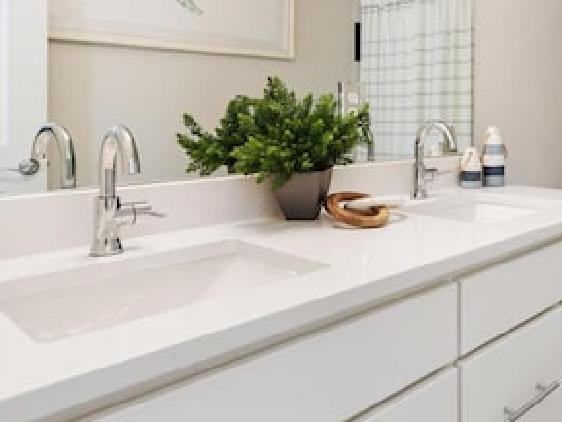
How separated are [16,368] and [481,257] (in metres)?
0.67

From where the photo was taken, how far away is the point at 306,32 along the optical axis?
4.54 feet

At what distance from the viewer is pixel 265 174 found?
1.17 m

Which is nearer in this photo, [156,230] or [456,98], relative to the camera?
[156,230]

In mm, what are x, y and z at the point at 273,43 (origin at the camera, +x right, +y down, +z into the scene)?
(-15, -396, 1329)

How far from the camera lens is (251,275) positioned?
1064 mm

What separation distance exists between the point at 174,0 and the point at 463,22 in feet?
3.14

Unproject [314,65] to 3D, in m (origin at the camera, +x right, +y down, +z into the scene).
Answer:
(0.08, -0.37, 1.40)

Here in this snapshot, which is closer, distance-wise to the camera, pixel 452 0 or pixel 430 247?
pixel 430 247

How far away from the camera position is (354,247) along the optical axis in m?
1.00

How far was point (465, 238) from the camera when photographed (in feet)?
3.34

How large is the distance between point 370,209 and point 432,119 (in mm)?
578

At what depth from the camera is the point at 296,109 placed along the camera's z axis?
122 centimetres

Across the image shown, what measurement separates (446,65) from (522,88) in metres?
0.42

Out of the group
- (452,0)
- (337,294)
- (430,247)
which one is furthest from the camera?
(452,0)

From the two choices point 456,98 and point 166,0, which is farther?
point 456,98

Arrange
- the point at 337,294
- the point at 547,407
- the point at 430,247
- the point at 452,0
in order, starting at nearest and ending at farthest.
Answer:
the point at 337,294 → the point at 430,247 → the point at 547,407 → the point at 452,0

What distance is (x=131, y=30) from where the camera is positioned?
1159mm

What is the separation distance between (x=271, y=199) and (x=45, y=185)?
0.43 meters

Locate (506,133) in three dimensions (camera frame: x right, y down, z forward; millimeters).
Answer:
(794, -269, 1866)

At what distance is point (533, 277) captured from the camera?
108cm

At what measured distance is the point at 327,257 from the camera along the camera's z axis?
3.10 feet

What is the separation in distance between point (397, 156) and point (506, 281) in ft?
2.12
